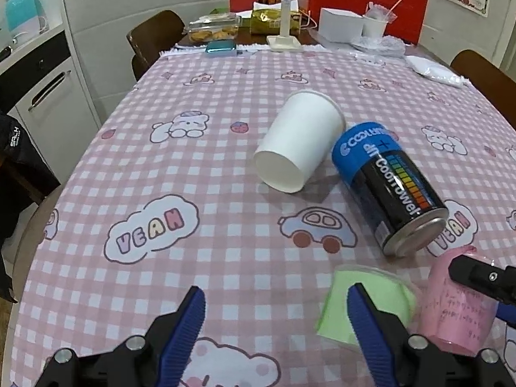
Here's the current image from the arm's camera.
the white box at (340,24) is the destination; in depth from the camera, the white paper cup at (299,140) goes farther
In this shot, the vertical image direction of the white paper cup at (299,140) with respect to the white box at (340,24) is down.
